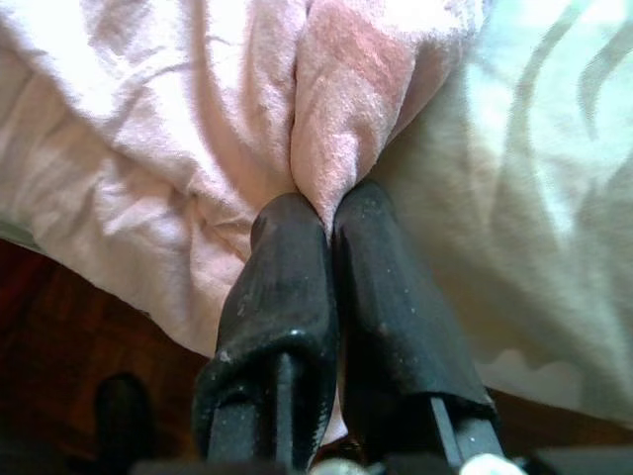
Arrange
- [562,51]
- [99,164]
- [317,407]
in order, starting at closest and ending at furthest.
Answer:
[317,407] → [562,51] → [99,164]

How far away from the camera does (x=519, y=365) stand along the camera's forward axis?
11.6 cm

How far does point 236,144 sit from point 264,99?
1.5 centimetres

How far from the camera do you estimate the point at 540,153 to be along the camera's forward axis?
0.322ft

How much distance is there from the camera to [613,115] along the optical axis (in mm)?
95

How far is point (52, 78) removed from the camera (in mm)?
114

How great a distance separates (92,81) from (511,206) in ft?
0.40

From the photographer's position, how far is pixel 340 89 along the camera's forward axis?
3.11 inches

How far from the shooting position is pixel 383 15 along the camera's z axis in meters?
0.08

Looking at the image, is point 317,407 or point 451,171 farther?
point 451,171

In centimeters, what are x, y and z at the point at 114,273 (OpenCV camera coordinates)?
(-6.6, 1.3, 13.1)

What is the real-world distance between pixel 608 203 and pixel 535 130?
2.5cm

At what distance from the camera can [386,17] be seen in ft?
0.25

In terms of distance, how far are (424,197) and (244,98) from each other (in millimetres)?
52

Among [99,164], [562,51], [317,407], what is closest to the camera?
[317,407]

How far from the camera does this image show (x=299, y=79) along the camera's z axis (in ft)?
0.29

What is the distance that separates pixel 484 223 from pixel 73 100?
4.64 inches

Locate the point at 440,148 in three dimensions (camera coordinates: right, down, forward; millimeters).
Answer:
(32, -21, 97)

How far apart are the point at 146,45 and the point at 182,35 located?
0.038 ft

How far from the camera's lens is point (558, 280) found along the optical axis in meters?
0.10

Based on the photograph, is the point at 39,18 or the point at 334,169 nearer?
the point at 334,169

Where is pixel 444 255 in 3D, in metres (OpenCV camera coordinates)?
(0.035, 0.006, 0.103)

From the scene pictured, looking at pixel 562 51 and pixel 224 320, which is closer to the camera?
pixel 224 320
